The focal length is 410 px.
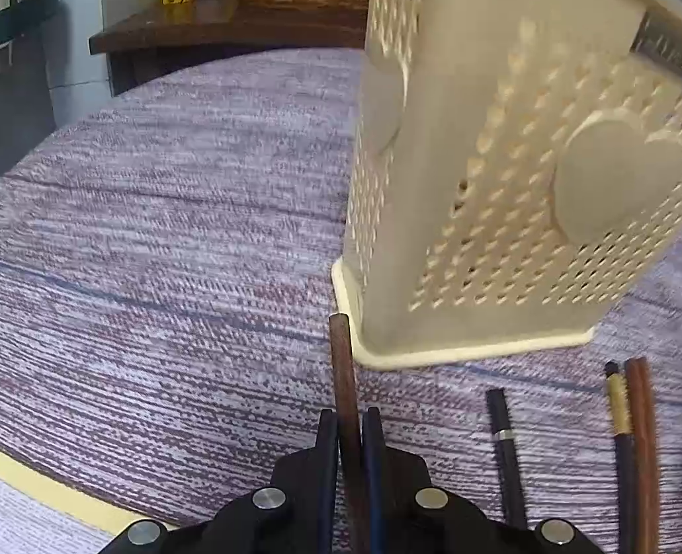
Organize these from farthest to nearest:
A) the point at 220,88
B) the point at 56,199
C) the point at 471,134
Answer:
the point at 220,88
the point at 56,199
the point at 471,134

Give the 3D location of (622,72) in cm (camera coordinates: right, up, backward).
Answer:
(6.5, 5.0, -6.9)

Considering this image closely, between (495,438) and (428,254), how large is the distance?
0.265ft

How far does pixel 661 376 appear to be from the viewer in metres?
0.173

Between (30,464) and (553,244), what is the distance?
205mm

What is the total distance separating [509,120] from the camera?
81 millimetres

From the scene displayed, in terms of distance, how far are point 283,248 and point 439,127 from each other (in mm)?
127

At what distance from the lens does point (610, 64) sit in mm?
68

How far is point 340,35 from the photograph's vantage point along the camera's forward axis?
57.0cm

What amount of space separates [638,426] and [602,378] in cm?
3.2

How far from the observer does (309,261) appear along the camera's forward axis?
194 millimetres

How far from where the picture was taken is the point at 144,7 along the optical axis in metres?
0.687

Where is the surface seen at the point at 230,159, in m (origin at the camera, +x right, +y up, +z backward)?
(-0.071, 0.077, -0.248)

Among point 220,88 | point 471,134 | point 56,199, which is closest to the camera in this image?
point 471,134

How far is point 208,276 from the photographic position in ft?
0.591

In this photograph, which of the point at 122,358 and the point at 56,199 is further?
the point at 56,199

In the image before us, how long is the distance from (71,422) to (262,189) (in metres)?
0.160

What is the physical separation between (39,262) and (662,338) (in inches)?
14.28

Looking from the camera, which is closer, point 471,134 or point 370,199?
point 471,134

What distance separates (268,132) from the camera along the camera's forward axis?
10.92 inches

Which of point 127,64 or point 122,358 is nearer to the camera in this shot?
point 122,358

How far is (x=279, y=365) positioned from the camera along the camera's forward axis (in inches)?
6.08

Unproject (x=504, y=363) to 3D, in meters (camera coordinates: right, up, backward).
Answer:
(0.073, -0.037, -0.168)
